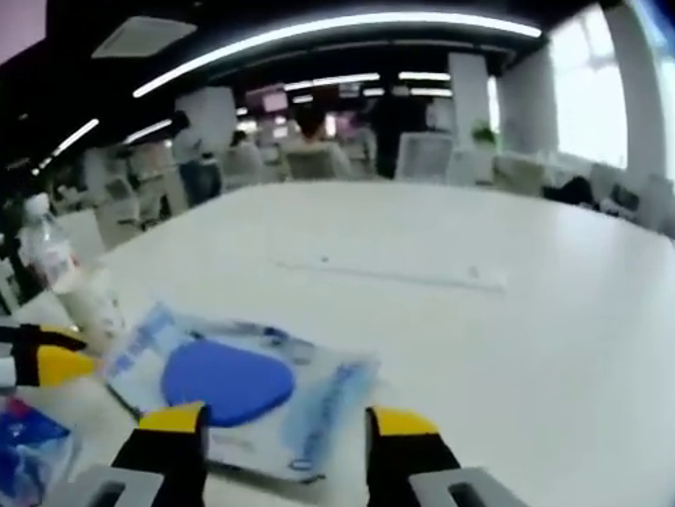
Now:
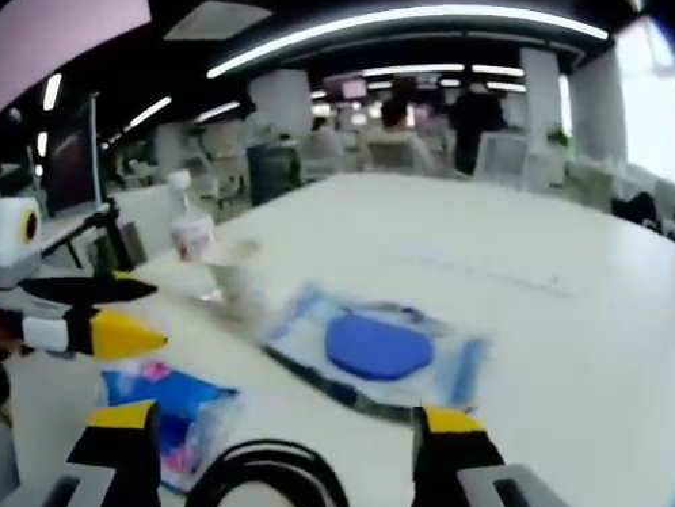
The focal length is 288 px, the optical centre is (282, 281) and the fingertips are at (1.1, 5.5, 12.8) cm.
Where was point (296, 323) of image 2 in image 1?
[142, 354]
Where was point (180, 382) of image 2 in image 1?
[35, 421]
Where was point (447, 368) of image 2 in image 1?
[306, 407]
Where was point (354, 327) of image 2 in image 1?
[200, 356]
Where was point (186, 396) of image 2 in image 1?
[33, 436]
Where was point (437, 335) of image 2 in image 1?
[299, 362]
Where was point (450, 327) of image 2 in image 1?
[318, 350]
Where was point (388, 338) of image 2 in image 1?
[240, 368]
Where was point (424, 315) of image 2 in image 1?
[288, 335]
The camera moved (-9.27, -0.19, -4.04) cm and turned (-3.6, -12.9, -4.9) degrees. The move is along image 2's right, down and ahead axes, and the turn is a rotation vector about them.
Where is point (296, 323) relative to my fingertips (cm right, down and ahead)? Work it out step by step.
Match in image 1: (142, 354)
Lens distortion: too large to triangulate
Estimated depth ~ 30.1 cm
Right of the camera = (x - centre x) * depth / focal length = (296 - 282) * 30.1 / 288 = 1.5 cm
Down from the camera = (y - centre y) * depth / focal length = (323 - 281) * 30.1 / 288 = 4.4 cm
From the fingertips = (right, down, depth) - fingertips = (1.5, 4.4, 30.1) - (1.1, 5.5, 12.8) = (0.4, -1.1, 17.3) cm
If I closed now, would that point be between the fingertips? no
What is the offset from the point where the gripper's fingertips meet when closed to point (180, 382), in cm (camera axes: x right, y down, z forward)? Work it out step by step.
Match in image 1: (35, 421)
Lens distortion: too large to triangulate
Estimated depth ~ 25.6 cm
Right of the camera ~ -9.9 cm
Down from the camera ~ 9.9 cm
From the fingertips = (right, down, depth) - fingertips = (-9.9, 9.9, 25.6) - (1.1, 5.5, 12.8) = (-11.0, 4.4, 12.8) cm
If I closed now, would that point be between the fingertips? no
